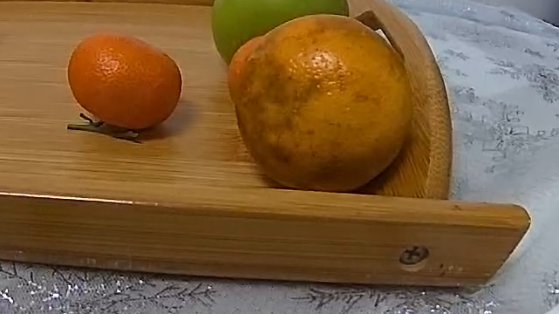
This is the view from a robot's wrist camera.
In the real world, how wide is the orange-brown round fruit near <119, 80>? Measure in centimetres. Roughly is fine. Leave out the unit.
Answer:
4
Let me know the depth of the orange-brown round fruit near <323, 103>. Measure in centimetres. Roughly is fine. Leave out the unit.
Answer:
17
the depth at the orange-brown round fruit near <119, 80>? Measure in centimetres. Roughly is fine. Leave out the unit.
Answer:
22
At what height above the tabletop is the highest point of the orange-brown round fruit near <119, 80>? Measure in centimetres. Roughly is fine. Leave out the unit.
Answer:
4
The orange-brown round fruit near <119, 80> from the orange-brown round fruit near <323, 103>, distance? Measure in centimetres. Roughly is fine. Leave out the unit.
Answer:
8
